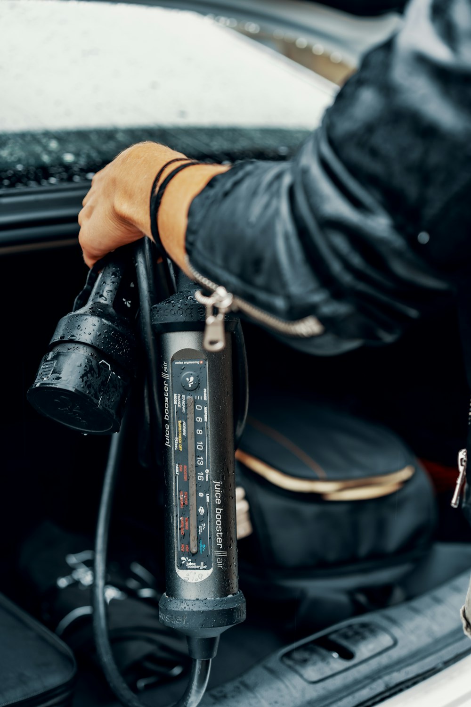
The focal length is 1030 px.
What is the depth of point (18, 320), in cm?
103.3
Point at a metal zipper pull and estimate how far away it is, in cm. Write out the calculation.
Location: (216, 319)
Edges: (213, 350), (217, 287)
Size in the image = √((217 − 213)² + (350 − 287)²) = 63 px
Actual size ≈ 4.3 cm
Depth = focal length × actual size ÷ size in the image = 1030 × 4.3 ÷ 63 = 70.3 cm
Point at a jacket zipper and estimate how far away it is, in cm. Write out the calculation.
Location: (246, 308)
Edges: (196, 299), (320, 333)
Size in the image = √((320 − 196)² + (333 − 299)²) = 129 px
Actual size ≈ 8.6 cm
Depth = focal length × actual size ÷ size in the image = 1030 × 8.6 ÷ 129 = 68.7 cm
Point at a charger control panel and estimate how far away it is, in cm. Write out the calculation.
Location: (191, 466)
Edges: (185, 360), (196, 581)
Size in the image = √((196 − 185)² + (581 − 360)²) = 221 px
Actual size ≈ 17.0 cm
Depth = focal length × actual size ÷ size in the image = 1030 × 17.0 ÷ 221 = 79.2 cm
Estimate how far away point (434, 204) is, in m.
0.604
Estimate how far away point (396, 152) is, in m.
0.601
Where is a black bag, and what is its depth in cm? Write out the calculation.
Location: (328, 510)
Edges: (294, 393), (355, 612)
Size in the image = √((355 − 294)² + (612 − 393)²) = 227 px
Actual size ≈ 25.8 cm
Depth = focal length × actual size ÷ size in the image = 1030 × 25.8 ÷ 227 = 117.1 cm
